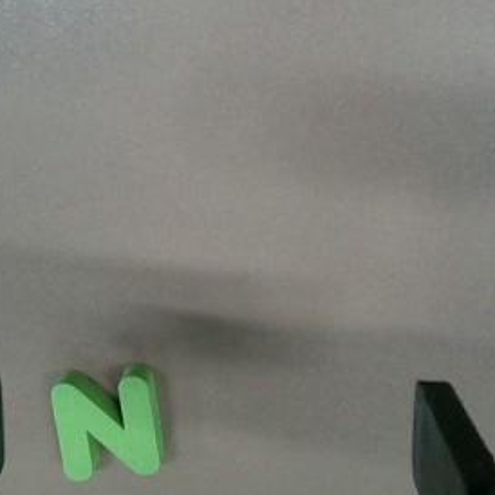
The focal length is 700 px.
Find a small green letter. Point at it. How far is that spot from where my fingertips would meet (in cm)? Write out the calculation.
Where the fingertips would meet: pixel (209, 413), depth ≈ 16.4 cm
Small green letter: pixel (89, 420), depth ≈ 20.7 cm
Forward = object depth - fingertip depth = 20.7 - 16.4 = 4.3 cm
Right of the fingertips ≈ -3.8 cm
Down from the fingertips ≈ 1.8 cm
Distance = sqrt(forward^2 + right^2 + down^2) = sqrt(4.3^2 + (-3.8)^2 + 1.8^2) = 6.0 cm
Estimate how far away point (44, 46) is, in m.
0.20
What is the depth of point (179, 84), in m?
0.20
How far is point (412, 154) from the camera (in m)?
0.20
